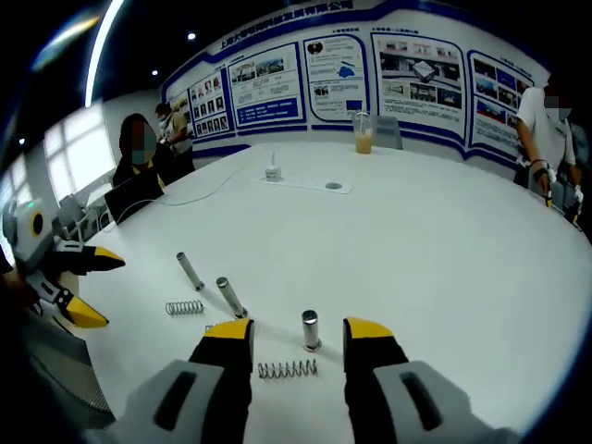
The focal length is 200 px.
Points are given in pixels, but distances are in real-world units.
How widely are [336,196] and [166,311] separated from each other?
38.1cm

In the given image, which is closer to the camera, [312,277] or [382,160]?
[312,277]

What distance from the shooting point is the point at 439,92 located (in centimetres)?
114.7

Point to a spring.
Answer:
(287, 369)

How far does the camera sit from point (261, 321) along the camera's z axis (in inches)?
7.39

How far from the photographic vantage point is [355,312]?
0.186 metres

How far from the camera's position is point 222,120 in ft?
8.659

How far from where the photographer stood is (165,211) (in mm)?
464

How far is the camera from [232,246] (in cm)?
30.1

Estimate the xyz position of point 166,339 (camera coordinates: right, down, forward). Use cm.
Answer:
(-15.6, 13.1, 16.0)

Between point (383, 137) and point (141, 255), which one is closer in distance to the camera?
point (141, 255)

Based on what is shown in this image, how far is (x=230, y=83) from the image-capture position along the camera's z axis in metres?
2.151

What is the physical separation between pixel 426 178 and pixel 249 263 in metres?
0.542

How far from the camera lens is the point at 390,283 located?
0.209 m

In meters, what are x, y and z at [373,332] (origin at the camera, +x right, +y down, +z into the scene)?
(0.038, 0.053, 0.084)

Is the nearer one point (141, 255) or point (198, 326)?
point (198, 326)

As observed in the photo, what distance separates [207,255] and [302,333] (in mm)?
197

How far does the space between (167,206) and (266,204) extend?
1.097 feet
